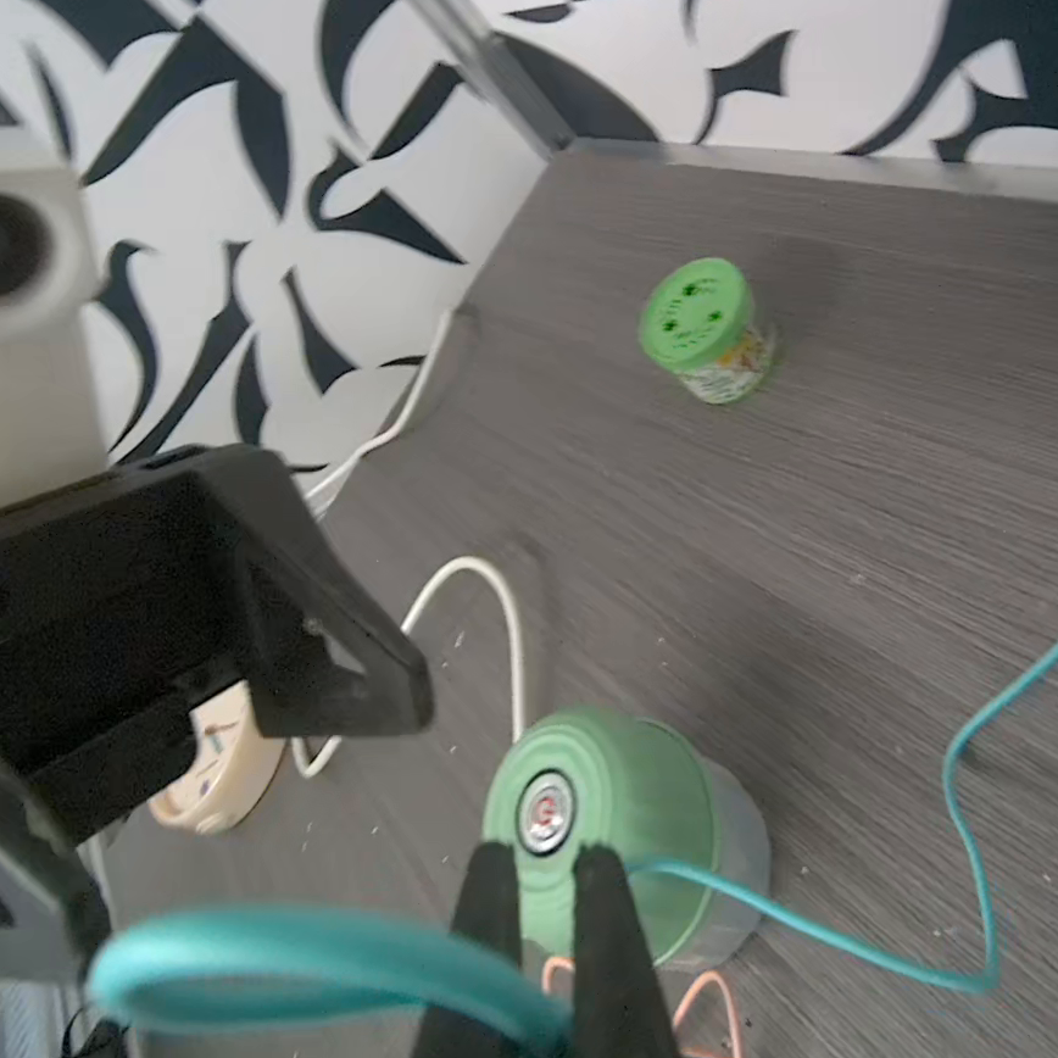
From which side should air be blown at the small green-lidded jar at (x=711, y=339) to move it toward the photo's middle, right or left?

Right

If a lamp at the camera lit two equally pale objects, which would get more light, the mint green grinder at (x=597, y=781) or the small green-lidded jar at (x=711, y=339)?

The mint green grinder

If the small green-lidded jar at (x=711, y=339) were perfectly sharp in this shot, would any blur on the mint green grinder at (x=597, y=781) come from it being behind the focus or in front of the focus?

In front of the focus

